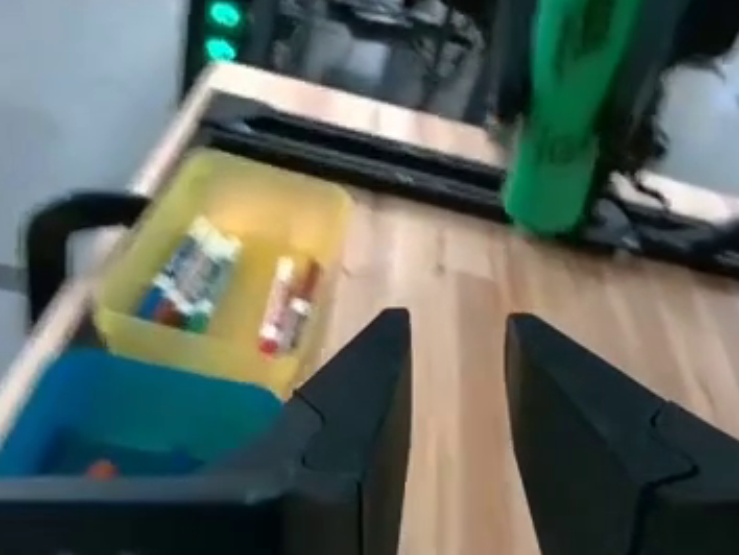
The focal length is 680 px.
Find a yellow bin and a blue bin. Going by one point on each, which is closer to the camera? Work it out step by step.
Yellow bin: pixel (272, 205), depth: about 55.9 cm
Blue bin: pixel (138, 414), depth: about 37.9 cm
Compare the depths: 37.9 < 55.9
Closer: blue bin
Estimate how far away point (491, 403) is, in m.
0.495
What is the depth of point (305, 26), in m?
2.511
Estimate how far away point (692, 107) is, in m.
3.320
